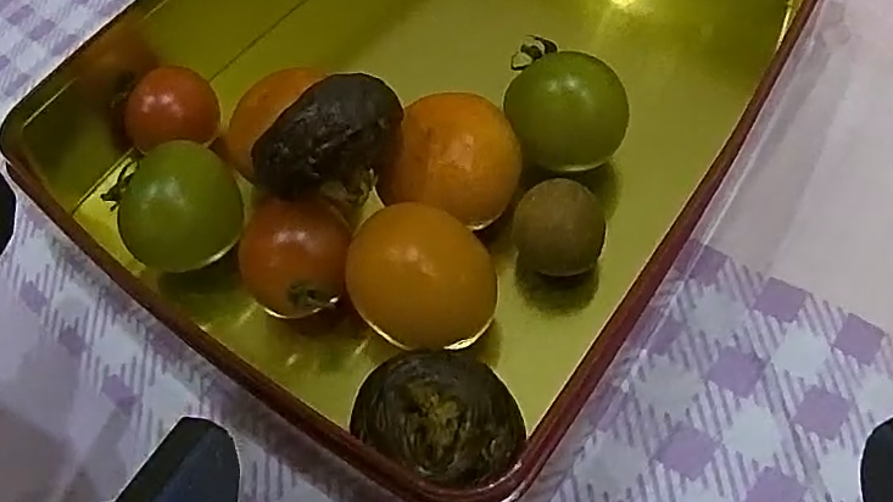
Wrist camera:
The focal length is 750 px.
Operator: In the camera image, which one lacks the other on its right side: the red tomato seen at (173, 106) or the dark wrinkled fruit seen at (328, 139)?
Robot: the dark wrinkled fruit
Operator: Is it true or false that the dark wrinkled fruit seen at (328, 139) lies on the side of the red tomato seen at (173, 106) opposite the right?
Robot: false
